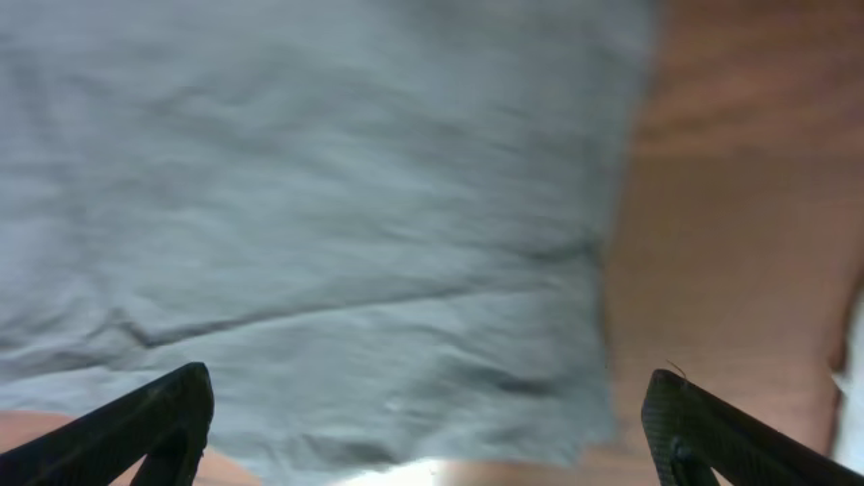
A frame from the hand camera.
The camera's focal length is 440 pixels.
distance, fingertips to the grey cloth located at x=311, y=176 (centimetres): 16.5
